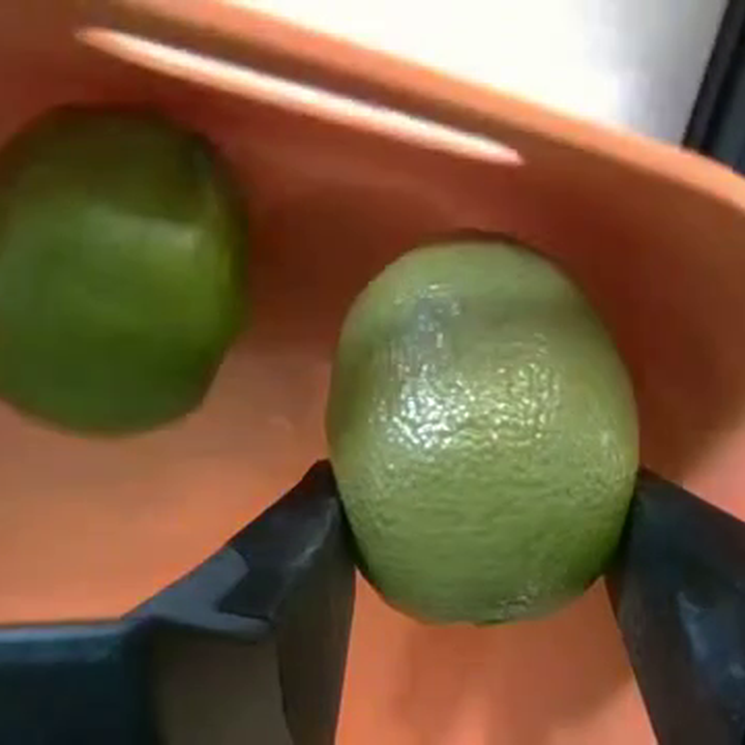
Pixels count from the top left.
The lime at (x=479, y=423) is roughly 4.1 cm across.
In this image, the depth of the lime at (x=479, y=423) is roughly 8.1 cm.
